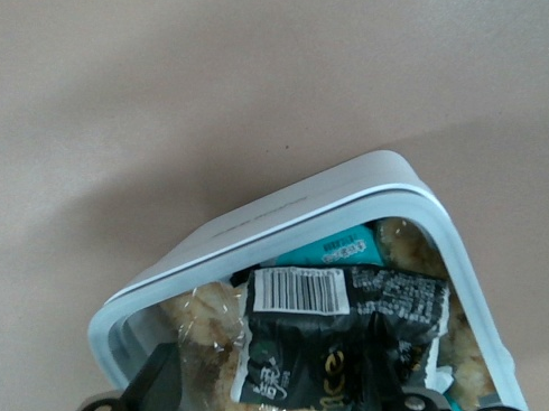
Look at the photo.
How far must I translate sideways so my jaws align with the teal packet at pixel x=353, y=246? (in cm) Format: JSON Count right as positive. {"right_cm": 3.2}
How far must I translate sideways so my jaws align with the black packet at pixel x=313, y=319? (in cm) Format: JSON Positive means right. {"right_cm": 1.6}
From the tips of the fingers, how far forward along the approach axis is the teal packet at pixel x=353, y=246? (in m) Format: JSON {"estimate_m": 0.010}
